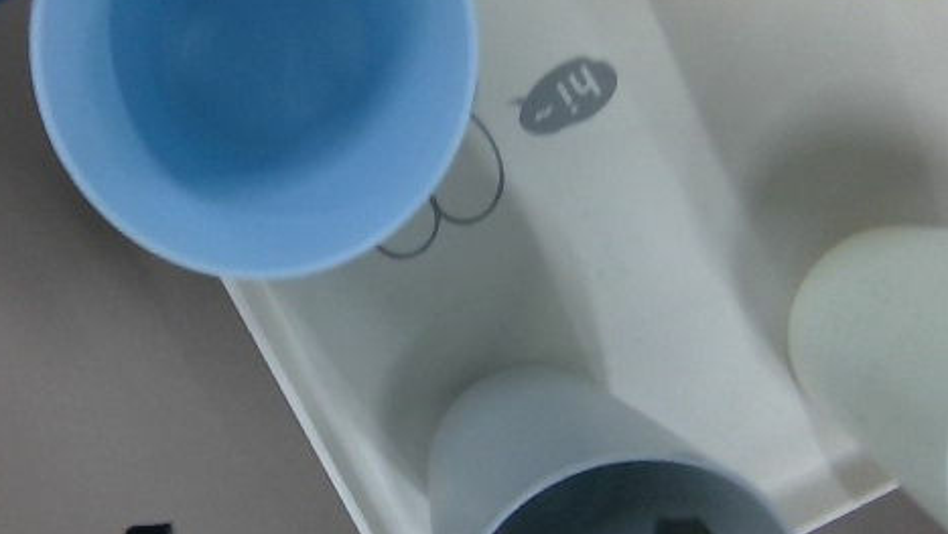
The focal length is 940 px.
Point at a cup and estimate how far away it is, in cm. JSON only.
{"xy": [254, 27], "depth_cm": 23.5}
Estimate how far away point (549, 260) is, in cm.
25.9
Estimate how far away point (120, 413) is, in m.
0.258
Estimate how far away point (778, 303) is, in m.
0.267
